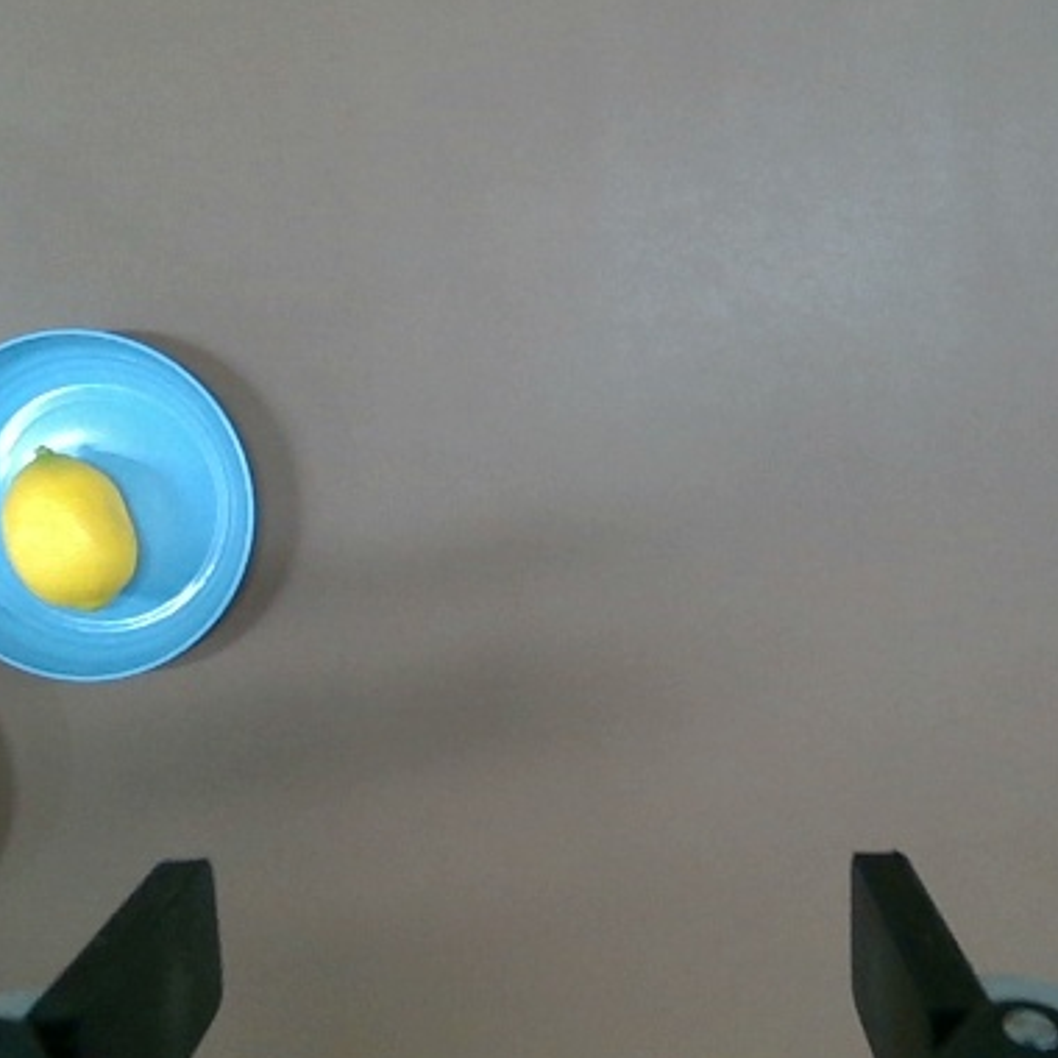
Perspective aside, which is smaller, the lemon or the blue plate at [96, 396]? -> the lemon
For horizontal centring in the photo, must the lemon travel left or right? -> right
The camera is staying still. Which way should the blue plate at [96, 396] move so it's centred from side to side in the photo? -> right
